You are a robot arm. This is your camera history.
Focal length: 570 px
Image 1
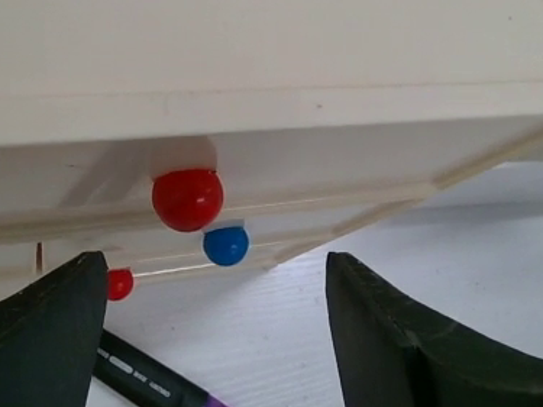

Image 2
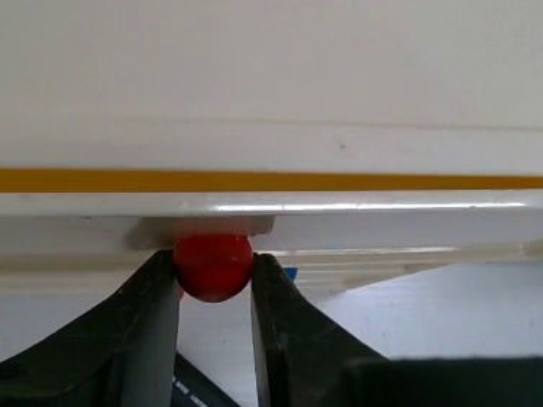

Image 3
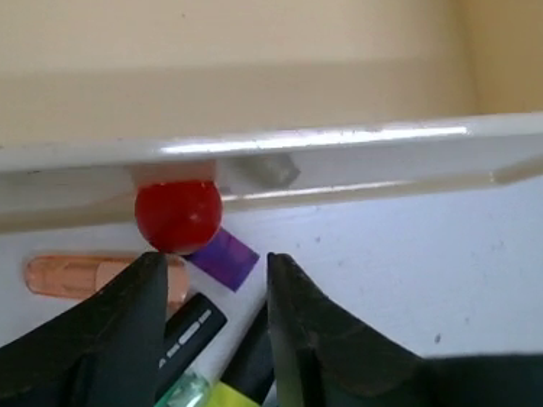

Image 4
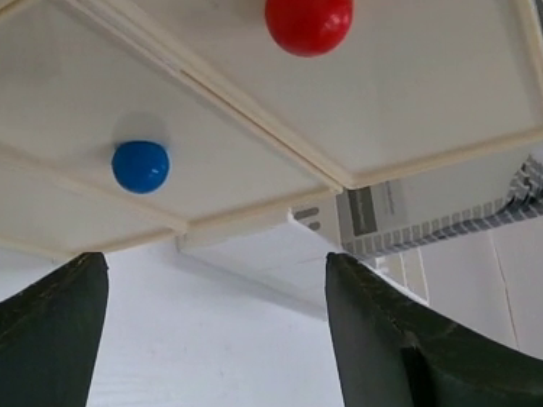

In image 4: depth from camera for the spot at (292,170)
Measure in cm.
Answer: 21.4
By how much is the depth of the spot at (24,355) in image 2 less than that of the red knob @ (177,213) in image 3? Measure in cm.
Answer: 3.8
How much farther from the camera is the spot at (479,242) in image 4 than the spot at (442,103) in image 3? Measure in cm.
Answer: 62.7
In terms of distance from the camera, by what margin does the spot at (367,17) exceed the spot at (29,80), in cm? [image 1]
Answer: 3.5
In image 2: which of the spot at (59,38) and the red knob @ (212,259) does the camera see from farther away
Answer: red knob @ (212,259)
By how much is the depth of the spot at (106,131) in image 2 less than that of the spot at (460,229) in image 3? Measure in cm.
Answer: 27.9
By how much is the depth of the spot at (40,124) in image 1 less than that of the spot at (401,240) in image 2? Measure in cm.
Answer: 5.1
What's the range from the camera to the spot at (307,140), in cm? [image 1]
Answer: 13.2
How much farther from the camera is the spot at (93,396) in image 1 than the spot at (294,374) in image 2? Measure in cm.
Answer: 23.7
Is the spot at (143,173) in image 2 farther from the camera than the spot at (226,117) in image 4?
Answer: No.
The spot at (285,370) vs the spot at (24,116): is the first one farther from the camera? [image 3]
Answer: No.
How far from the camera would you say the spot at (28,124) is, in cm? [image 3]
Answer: 15.3
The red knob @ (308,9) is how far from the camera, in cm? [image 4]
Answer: 11.8
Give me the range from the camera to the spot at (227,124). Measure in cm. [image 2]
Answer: 10.1
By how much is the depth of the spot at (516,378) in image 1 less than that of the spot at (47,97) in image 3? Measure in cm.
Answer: 8.8
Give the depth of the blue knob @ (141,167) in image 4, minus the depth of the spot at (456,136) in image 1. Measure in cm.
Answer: 2.5
